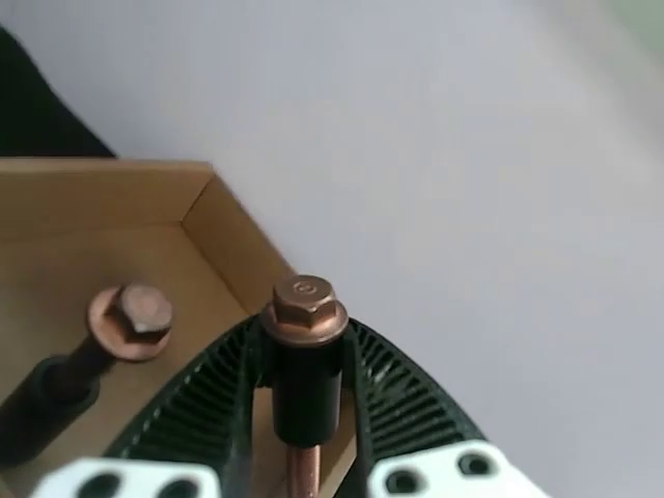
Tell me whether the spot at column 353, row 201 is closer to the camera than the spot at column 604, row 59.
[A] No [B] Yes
[A] No
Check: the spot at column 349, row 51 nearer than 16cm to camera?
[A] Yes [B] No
[B] No
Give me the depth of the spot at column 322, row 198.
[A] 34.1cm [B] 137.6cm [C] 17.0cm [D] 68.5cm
[A] 34.1cm
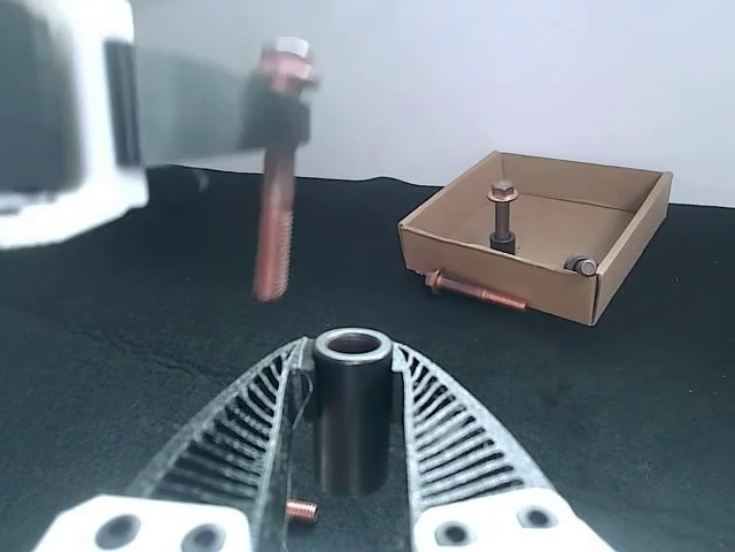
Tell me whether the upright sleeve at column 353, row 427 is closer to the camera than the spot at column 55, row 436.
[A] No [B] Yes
[B] Yes
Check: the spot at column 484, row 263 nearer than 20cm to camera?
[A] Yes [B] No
[B] No
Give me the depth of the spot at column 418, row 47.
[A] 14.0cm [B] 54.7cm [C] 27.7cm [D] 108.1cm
[B] 54.7cm
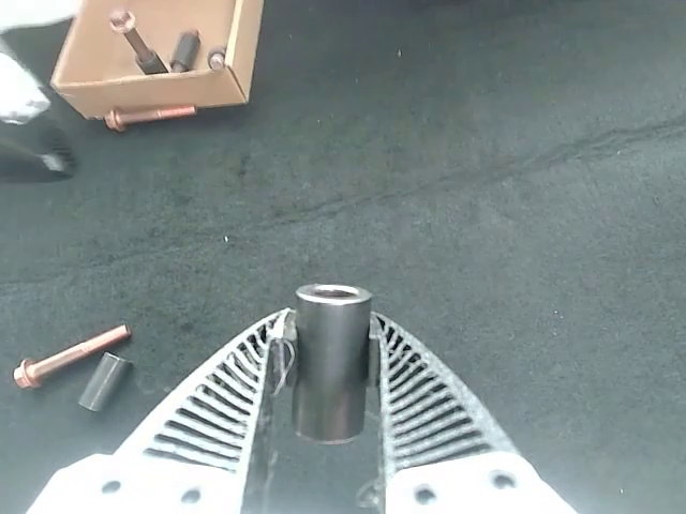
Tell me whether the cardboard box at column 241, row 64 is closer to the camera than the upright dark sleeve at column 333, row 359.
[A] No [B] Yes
[A] No
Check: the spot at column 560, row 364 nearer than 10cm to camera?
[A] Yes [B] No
[B] No
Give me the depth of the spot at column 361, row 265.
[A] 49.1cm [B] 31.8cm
[B] 31.8cm
